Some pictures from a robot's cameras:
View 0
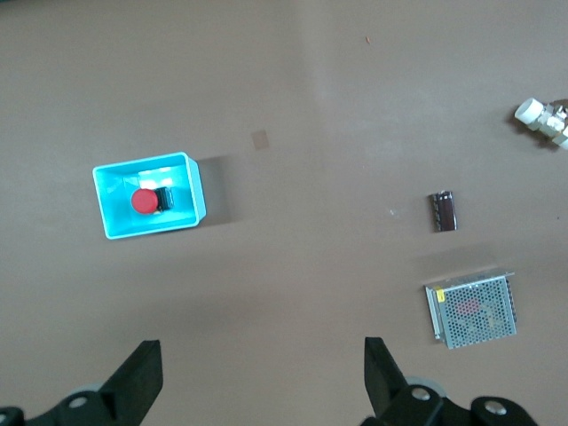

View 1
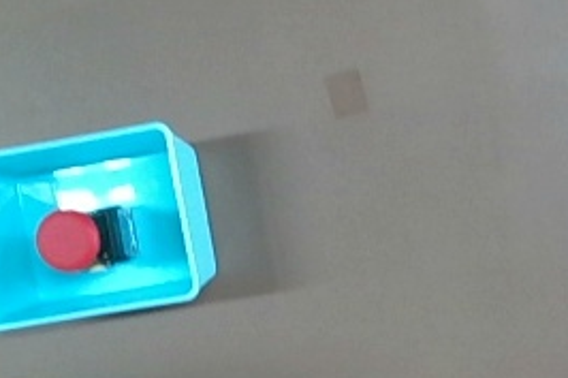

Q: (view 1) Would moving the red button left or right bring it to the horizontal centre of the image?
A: Right.
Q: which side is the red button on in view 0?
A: Left.
